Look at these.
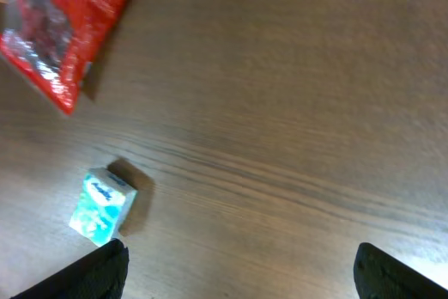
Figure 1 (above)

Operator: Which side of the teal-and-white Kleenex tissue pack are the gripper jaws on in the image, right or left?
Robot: Right
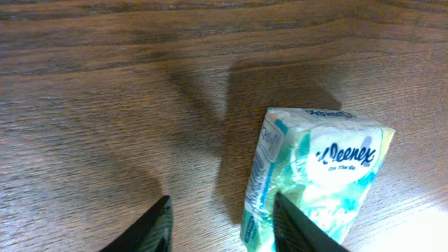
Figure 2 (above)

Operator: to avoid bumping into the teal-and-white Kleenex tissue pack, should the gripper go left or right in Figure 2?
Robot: Left
